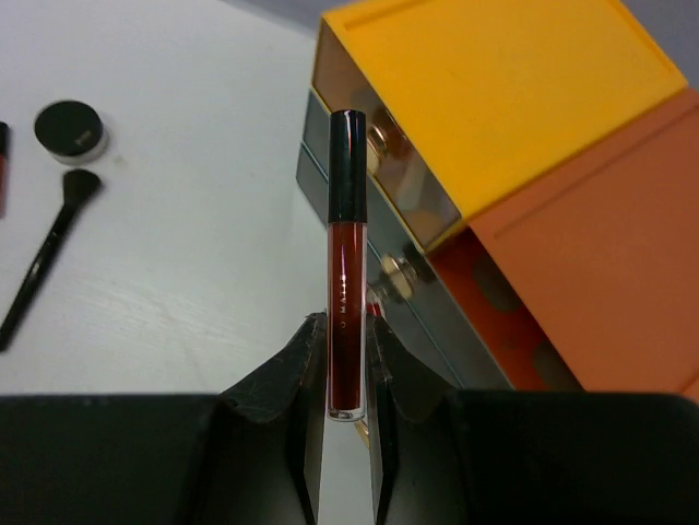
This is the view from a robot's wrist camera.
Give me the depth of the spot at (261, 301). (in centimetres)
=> 44.7 cm
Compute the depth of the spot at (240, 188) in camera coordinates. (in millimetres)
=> 479 mm
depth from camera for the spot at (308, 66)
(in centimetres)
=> 54.3 cm
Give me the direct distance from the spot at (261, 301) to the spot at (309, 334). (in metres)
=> 0.340 m
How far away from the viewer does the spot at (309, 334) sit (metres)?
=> 0.117 m
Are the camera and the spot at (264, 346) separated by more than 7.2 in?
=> yes
